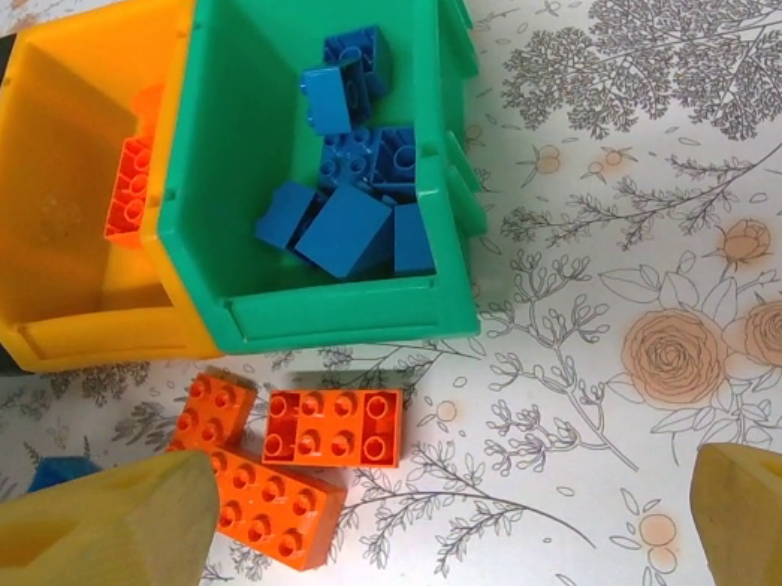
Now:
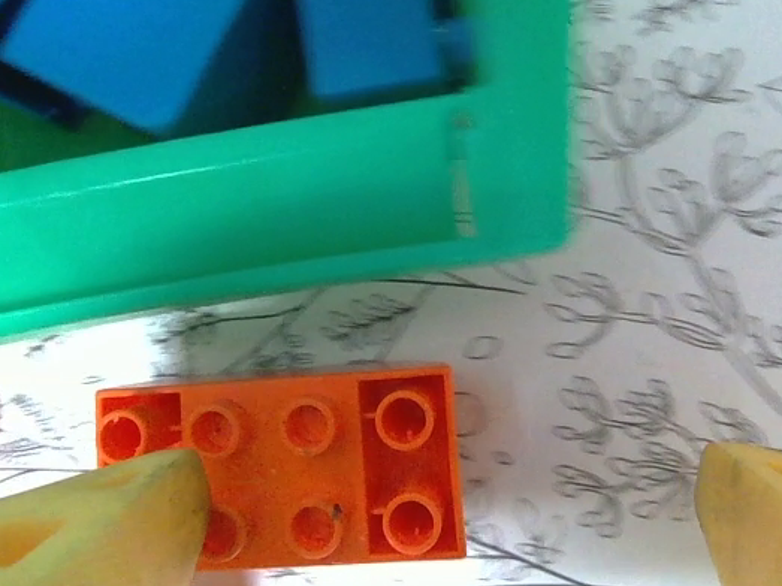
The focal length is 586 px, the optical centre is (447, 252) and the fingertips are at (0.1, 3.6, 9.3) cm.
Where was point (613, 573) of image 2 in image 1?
[504, 493]
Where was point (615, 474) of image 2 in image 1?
[510, 446]
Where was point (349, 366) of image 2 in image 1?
[393, 385]
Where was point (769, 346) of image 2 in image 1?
[588, 394]
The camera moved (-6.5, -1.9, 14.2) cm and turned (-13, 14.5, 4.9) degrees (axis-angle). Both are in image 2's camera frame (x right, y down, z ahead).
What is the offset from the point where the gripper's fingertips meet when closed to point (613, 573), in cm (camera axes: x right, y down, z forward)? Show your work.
In image 1: (504, 493)
Lens distortion: small
With the camera's turn undone = (504, 493) rotated by (13, -14.5, -4.9) degrees = (369, 350)
Disparity in x = 369 - 613 = -244 px
Pixels from centre = 369 - 447 = -78 px
Depth = (focal length * move right - pixels from centre * move ahead) / disparity = (586 * (-6.5) - (-78) * 14.2) / (-244) = (-3809 - (-1107.6)) / (-244) = -2701.4 / (-244) = 11.1 cm
Right of the camera = (x - centre x) * depth / focal length = (613 - 447) * 11.1 / 586 = 3.1 cm
Down from the camera = (y - centre y) * depth / focal length = (573 - 252) * 11.1 / 586 = 6.1 cm
From the fingertips = (right, down, depth) - fingertips = (3.1, 6.1, 11.1) - (0.1, 3.6, 9.3) = (3.0, 2.5, 1.8) cm
Between the fingers? no
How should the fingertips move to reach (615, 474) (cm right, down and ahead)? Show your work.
In image 1: (510, 446)
Lens distortion: small
With the camera's turn undone = (510, 446) rotated by (13, -14.5, -4.9) degrees = (371, 307)
Disparity in x = 371 - 615 = -244 px
Pixels from centre = 371 - 447 = -76 px
Depth = (focal length * move right - pixels from centre * move ahead) / disparity = (586 * (-6.5) - (-76) * 14.2) / (-244) = (-3809 - (-1079.2)) / (-244) = -2729.8 / (-244) = 11.2 cm
Right of the camera = (x - centre x) * depth / focal length = (615 - 447) * 11.2 / 586 = 3.2 cm
Down from the camera = (y - centre y) * depth / focal length = (474 - 252) * 11.2 / 586 = 4.2 cm
From the fingertips = (right, down, depth) - fingertips = (3.2, 4.2, 11.2) - (0.1, 3.6, 9.3) = (3.1, 0.6, 1.9) cm
Between the fingers? maybe
